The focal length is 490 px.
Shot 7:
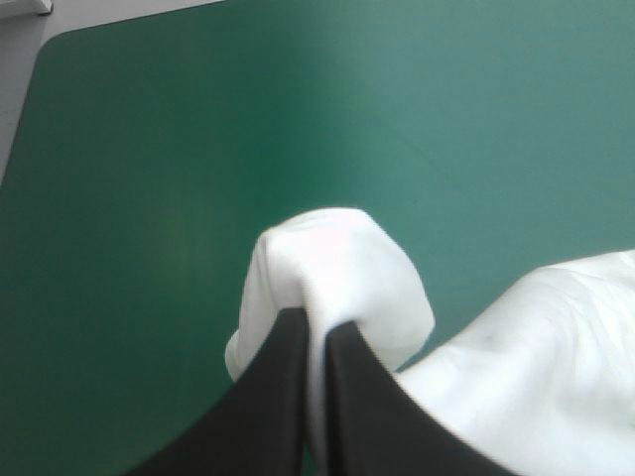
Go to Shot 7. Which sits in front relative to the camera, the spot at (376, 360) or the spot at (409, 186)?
the spot at (376, 360)
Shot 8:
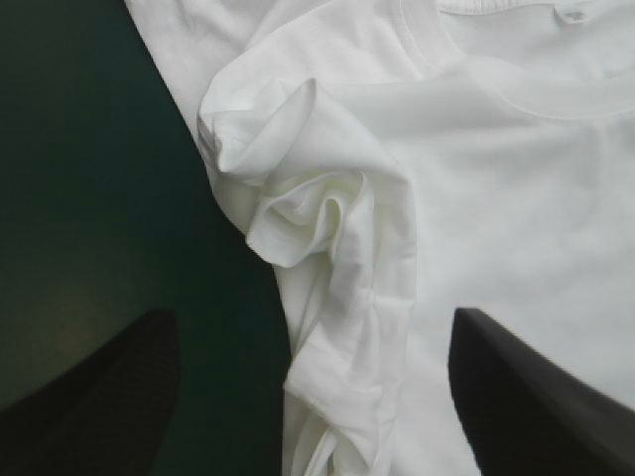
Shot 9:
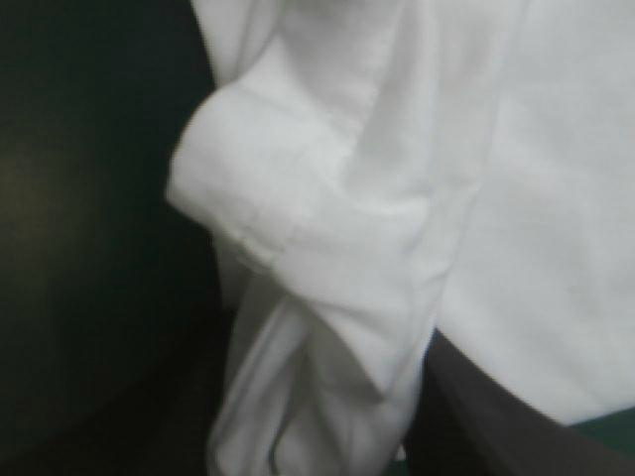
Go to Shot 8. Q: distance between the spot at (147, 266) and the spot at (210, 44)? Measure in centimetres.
Best guess: 12.4 centimeters.
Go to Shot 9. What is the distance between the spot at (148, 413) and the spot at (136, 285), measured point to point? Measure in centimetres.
About 4.2 centimeters.
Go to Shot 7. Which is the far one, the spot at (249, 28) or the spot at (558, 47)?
The spot at (249, 28) is further away.
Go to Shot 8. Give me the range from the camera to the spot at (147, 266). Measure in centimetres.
Somewhere near 25.4 centimeters.
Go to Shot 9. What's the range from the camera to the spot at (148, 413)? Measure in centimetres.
About 7.4 centimeters.
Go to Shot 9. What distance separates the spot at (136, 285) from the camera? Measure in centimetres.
The camera is 11.1 centimeters from the spot at (136, 285).
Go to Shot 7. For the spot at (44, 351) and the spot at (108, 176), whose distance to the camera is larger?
The spot at (108, 176), by depth.
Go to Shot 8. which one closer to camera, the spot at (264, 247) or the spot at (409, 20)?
The spot at (264, 247) sits closer.
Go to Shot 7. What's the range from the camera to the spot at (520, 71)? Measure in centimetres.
Its depth is about 45.1 centimeters.
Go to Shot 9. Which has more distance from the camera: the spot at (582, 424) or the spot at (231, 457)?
the spot at (582, 424)
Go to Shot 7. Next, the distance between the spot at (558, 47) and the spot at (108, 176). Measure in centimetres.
Around 43.9 centimeters.
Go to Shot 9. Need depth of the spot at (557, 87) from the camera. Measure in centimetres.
The depth is 11.4 centimeters.
